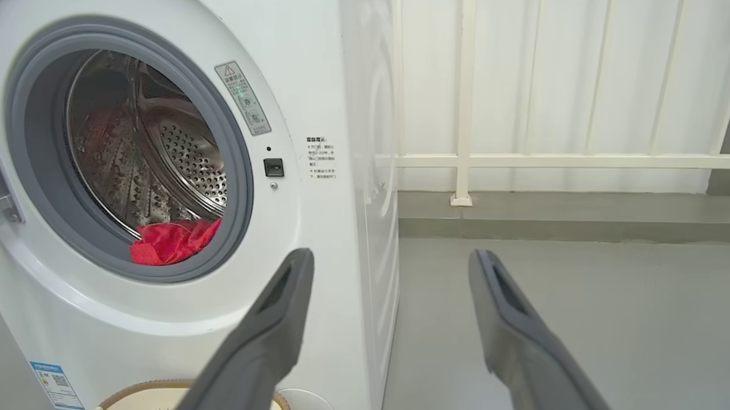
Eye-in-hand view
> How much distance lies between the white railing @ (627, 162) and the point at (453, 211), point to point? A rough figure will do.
around 534 mm
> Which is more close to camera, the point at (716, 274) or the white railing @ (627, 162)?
the point at (716, 274)
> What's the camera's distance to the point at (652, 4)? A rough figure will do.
around 1031 mm
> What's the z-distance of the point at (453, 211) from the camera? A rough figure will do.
around 1221 mm
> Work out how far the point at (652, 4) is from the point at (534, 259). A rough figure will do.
around 788 mm
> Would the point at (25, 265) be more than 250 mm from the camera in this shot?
yep
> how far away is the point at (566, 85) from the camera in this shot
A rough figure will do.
around 1143 mm
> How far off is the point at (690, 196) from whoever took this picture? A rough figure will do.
around 1190 mm
